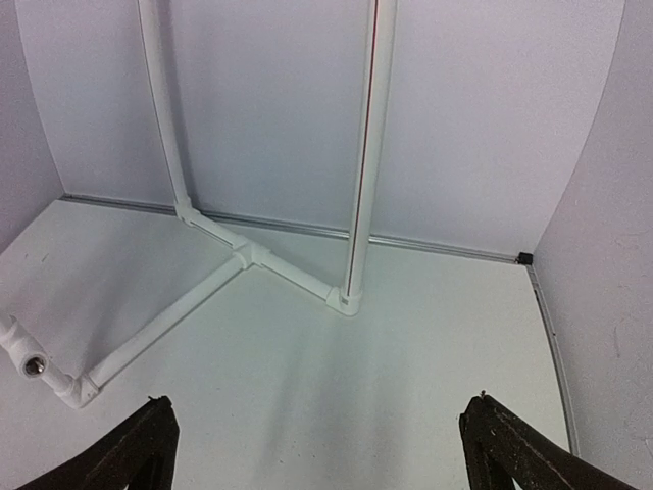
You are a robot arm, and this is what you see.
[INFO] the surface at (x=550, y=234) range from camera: 0.584 m.
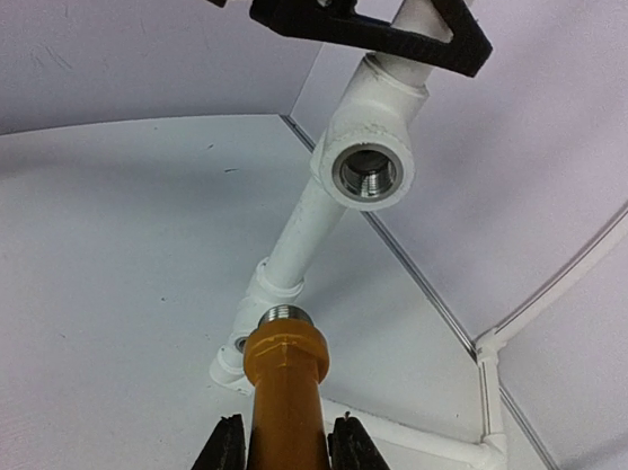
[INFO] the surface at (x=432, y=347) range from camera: 0.521 m.
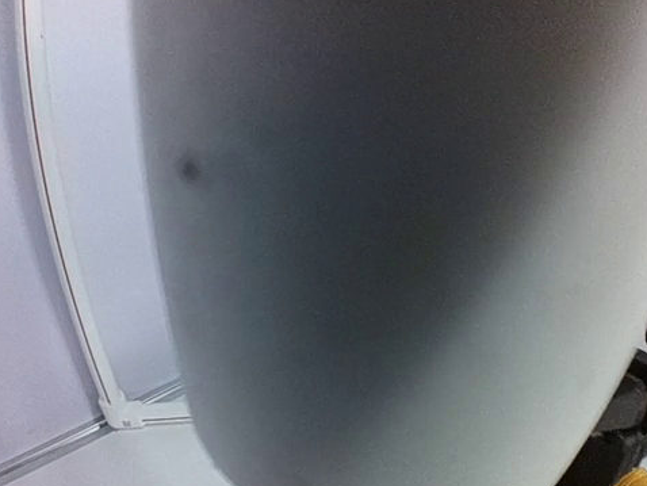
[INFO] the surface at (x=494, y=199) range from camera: 0.037 m.
